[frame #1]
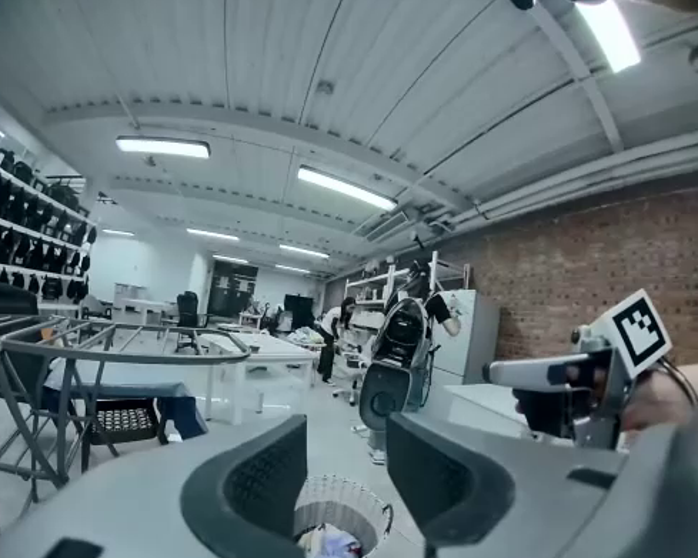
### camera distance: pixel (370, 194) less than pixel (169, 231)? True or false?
true

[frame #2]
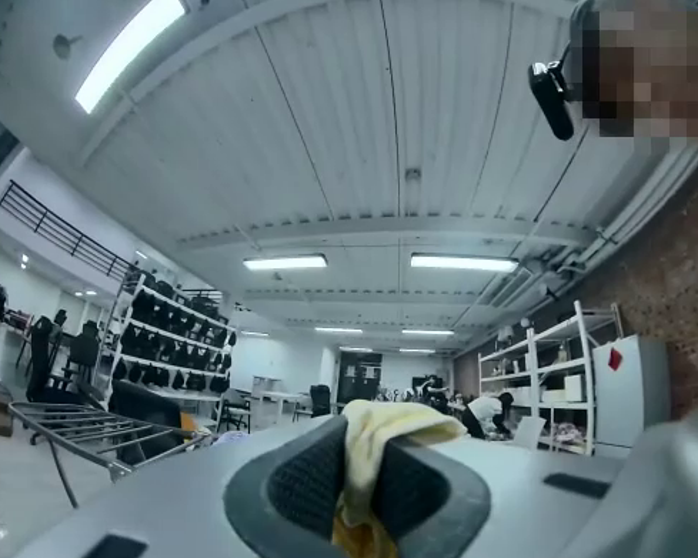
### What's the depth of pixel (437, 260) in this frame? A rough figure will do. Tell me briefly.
The picture puts pixel (437, 260) at a depth of 2.3 m.

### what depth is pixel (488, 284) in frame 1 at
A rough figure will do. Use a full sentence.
Pixel (488, 284) in frame 1 appears at a camera distance of 2.4 m.

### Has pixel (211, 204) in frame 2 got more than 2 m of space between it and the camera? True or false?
true

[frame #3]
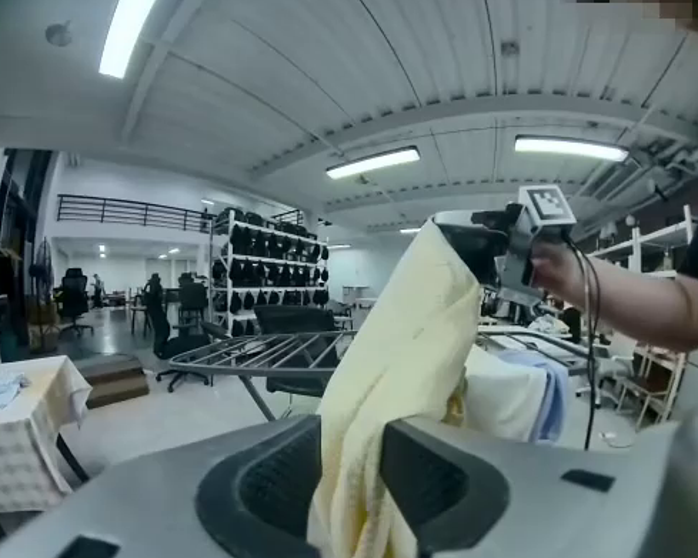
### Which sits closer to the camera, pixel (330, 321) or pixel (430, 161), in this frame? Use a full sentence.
Between pixel (330, 321) and pixel (430, 161), the one more in the foreground is pixel (330, 321).

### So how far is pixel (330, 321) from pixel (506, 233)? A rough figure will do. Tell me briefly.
The straight-line distance between pixel (330, 321) and pixel (506, 233) is 1.0 m.

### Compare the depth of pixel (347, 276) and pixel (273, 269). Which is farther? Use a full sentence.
In this photo, of pixel (347, 276) and pixel (273, 269), the more distant one is pixel (347, 276).

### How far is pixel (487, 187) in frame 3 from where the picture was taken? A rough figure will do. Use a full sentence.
The range from the camera to pixel (487, 187) in frame 3 is 3.2 m.

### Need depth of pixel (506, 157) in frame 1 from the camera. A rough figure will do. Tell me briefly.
Pixel (506, 157) in frame 1 is at a depth of 1.9 m.

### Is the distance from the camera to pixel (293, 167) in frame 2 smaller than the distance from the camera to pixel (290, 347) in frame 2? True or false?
true

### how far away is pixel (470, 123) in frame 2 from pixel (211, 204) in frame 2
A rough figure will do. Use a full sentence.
The 3D distance between pixel (211, 204) in frame 2 and pixel (470, 123) in frame 2 comes to 2.8 m.

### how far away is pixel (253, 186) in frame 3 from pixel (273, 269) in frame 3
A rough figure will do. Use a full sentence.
A string stretched from pixel (273, 269) in frame 3 to pixel (253, 186) in frame 3 would measure 1.5 m.

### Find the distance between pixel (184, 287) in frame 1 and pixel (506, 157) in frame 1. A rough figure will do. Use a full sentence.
A string stretched from pixel (184, 287) in frame 1 to pixel (506, 157) in frame 1 would measure 6.3 m.

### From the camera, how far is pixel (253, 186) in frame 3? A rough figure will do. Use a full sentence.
The camera sees pixel (253, 186) in frame 3 at a depth of 3.3 m.

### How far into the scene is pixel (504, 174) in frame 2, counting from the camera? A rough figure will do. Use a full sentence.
The distance from the camera to pixel (504, 174) in frame 2 is 1.6 m.

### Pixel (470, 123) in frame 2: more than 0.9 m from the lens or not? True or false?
true

